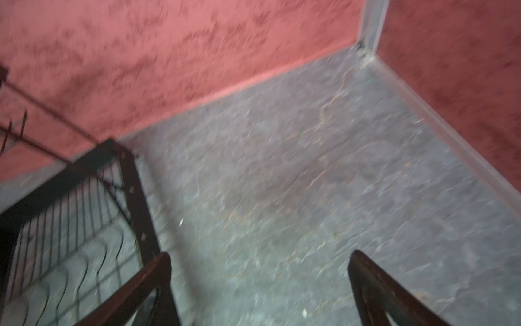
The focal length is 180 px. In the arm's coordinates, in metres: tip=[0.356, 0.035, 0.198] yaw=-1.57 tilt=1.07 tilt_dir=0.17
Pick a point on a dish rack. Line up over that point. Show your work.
Dish rack: pixel (85, 268)
Where the gripper would land: (297, 277)
Offset right in the picture: about -0.377 m
Offset up in the picture: about 0.019 m
Picture right, in the arm's axes = (cos(yaw), sin(yaw)) = (cos(-1.57), sin(-1.57)) = (0.001, -1.000)
Picture up, in the arm's axes = (-sin(yaw), cos(yaw)) = (1.000, 0.001)
Move = offset right * picture right + offset up * picture up = -0.377 * (0.001, -1.000) + 0.019 * (1.000, 0.001) = (0.019, 0.377) m
Target = tip + move = (0.356, 0.035) + (0.019, 0.377) = (0.375, 0.412) m
Distance to move = sqrt(0.019^2 + 0.377^2) = 0.377 m
Lined up before moving (within 0.02 m)? 0.377 >= 0.02, so no
